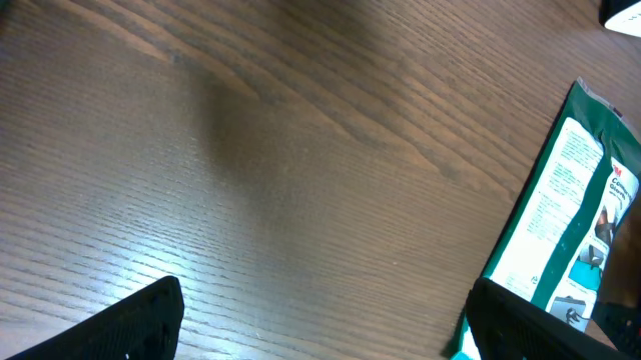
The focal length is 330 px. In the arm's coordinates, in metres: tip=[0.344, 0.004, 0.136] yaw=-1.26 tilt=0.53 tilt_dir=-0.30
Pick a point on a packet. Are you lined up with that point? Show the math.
Packet: at (571, 220)
Where the gripper would land: (257, 219)
Offset right in the picture ≈ 0.301 m
Offset up in the picture ≈ -0.011 m
Picture right, in the arm's axes = (cos(yaw), sin(yaw)) = (cos(-1.26), sin(-1.26)) = (0.306, -0.952)
Picture up, in the arm's axes = (-sin(yaw), cos(yaw)) = (0.952, 0.306)
Move = offset right × picture right + offset up × picture up = 0.301 × (0.306, -0.952) + (-0.011) × (0.952, 0.306) = (0.082, -0.290) m
Target = tip + move = (0.344, 0.004) + (0.082, -0.290) = (0.426, -0.286) m
Distance to move = √(0.082² + (-0.290)²) = 0.301 m
Lined up (within 0.02 m)? 0.301 ≥ 0.02, so no
